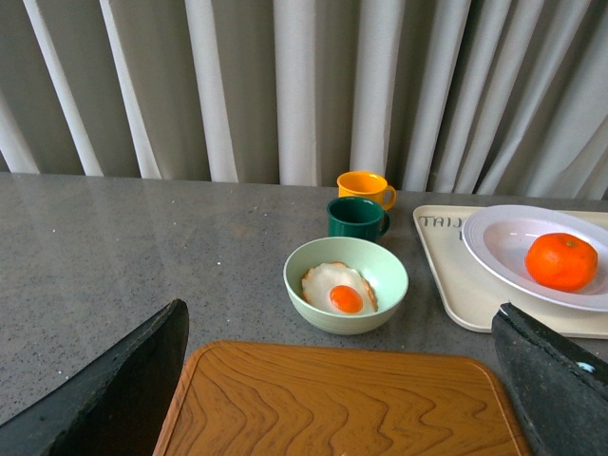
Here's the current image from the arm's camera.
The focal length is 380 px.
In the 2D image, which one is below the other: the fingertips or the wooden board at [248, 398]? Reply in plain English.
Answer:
The wooden board at [248, 398] appears below the fingertips in the 2D image.
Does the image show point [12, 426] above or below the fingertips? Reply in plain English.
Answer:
In the image, point [12, 426] is below the fingertips.
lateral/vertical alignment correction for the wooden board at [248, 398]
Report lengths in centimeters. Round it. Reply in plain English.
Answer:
I'd say 6 cm to the left and 21 cm down.
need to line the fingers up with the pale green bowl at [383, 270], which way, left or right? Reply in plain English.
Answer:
I'd say right.
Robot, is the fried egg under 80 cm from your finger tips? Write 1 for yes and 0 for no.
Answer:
1
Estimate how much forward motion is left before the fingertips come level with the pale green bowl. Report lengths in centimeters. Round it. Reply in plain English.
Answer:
I'd say 28 cm.
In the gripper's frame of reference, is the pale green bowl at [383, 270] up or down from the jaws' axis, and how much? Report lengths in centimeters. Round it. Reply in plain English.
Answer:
The TCP, moving up or down in the end effector's frame to center on the pale green bowl at [383, 270], needs to go 19 cm down.
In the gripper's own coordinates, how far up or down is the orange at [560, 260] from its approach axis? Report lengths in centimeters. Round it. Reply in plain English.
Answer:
For the arm to point straight at the orange at [560, 260], its up/down shift in the gripper frame is 17 cm down.
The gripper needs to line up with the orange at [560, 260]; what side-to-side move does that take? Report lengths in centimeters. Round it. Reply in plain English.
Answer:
Roughly 29 cm to the right.
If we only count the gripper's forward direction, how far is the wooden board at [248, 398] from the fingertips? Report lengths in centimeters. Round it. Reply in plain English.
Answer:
About 13 cm.
